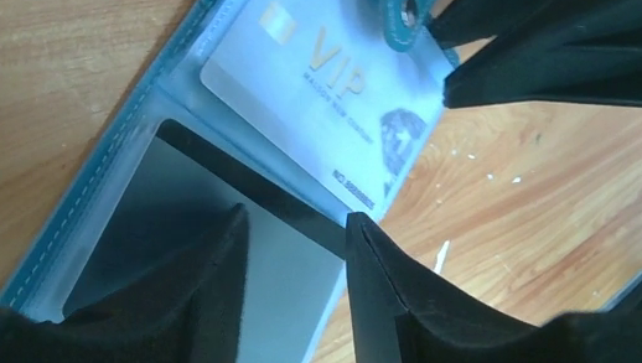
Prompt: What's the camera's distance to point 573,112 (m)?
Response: About 0.301 metres.

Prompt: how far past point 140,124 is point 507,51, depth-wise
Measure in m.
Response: About 0.029 metres.

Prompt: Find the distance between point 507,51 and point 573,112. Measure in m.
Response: About 0.167 metres.

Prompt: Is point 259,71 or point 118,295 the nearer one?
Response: Point 118,295.

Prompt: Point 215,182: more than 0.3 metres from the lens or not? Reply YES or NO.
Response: NO.

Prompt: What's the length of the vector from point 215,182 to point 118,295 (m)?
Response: About 0.060 metres.

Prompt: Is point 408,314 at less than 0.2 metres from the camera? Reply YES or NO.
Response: YES.

